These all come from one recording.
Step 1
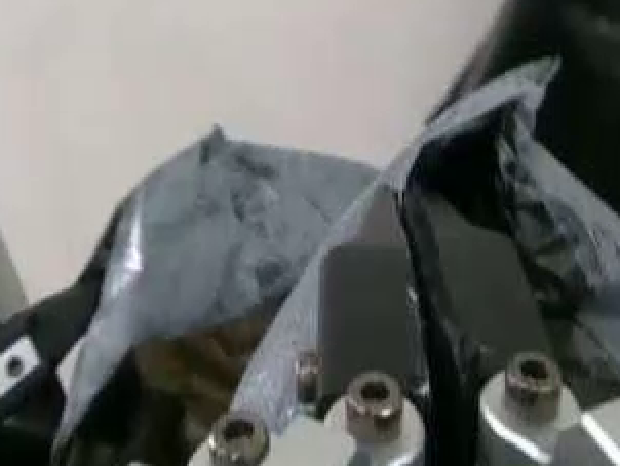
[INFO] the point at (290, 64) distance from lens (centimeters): 53.9
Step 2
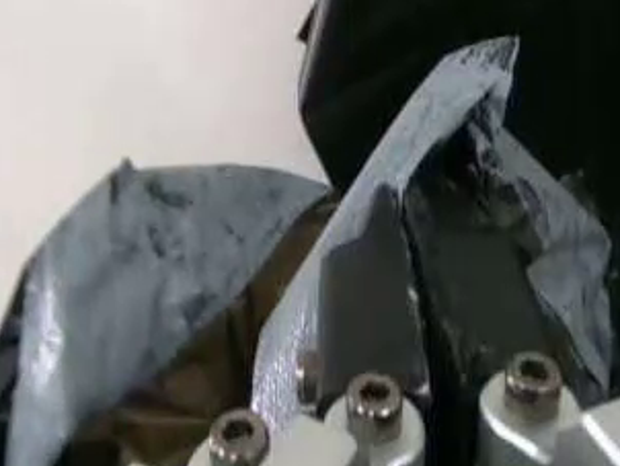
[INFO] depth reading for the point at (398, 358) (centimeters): 9.6
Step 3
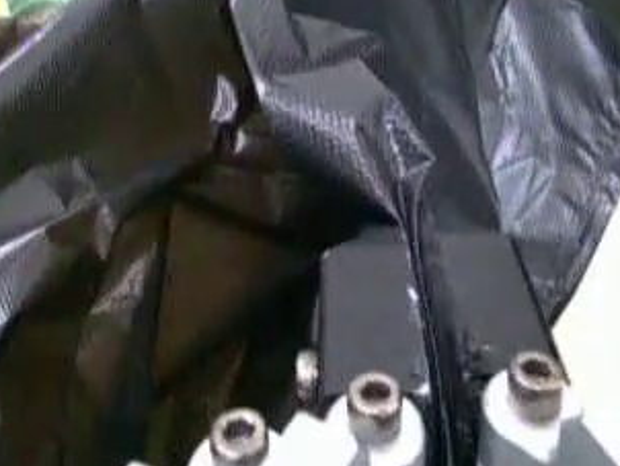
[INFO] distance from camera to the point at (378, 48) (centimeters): 12.8
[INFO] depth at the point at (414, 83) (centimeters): 13.1
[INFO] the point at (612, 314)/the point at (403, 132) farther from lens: point at (612, 314)
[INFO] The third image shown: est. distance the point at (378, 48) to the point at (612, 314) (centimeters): 39.8
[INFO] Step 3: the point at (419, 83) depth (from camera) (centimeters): 13.1
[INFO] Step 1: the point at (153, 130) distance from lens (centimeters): 64.7
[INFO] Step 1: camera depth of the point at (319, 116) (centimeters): 54.2
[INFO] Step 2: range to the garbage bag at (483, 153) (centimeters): 13.7
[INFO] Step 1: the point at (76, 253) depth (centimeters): 77.8
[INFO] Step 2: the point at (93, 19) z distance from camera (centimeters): 52.3
